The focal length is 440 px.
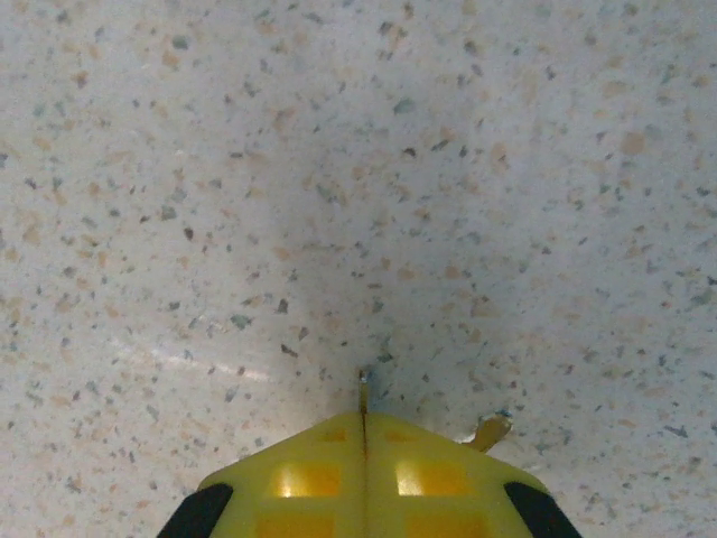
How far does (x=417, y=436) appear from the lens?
79mm

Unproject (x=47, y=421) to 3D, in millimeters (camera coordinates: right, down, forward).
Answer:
(-75, 36, 104)

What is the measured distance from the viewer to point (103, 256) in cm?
9.2

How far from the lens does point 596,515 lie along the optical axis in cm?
10.2

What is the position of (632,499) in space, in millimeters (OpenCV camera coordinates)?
(63, 52, 100)

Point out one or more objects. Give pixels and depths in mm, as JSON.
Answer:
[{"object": "key", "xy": [490, 429], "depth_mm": 97}]

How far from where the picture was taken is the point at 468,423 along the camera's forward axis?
0.319ft

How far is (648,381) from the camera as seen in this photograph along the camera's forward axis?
9.2 cm

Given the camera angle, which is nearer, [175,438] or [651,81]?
[651,81]

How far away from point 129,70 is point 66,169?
24 mm

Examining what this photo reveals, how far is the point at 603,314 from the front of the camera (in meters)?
0.09

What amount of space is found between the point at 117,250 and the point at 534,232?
0.09 metres

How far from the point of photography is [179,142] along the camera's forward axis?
8.5 centimetres

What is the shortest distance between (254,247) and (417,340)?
0.04m

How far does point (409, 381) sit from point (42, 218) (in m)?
0.09

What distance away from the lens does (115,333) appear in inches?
3.81
